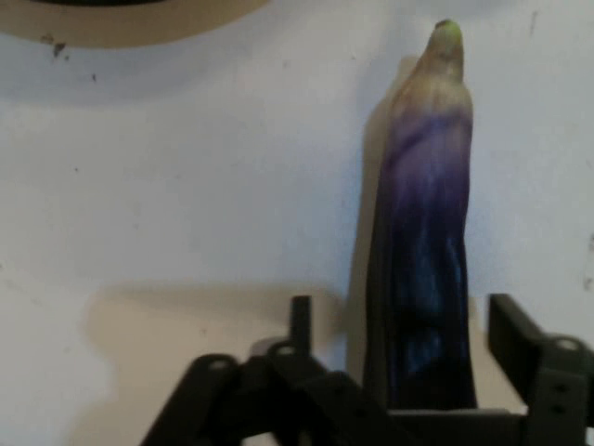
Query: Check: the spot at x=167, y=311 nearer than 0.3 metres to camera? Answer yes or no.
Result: Yes
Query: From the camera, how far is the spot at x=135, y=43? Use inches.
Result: The depth is 8.6 inches.
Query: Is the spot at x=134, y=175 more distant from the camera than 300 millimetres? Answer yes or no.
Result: No
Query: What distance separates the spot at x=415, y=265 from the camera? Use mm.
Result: I'd estimate 178 millimetres.
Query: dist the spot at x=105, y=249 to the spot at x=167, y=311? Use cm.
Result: Looks like 3.3 centimetres.
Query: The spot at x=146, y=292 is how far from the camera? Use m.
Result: It's about 0.214 metres away.
